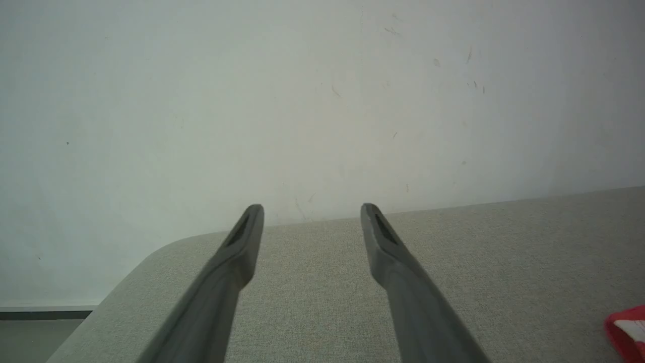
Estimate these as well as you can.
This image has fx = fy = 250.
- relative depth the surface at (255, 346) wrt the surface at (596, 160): -0.315 m
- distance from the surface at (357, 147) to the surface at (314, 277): 0.320 m
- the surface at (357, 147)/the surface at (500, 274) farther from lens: the surface at (357, 147)
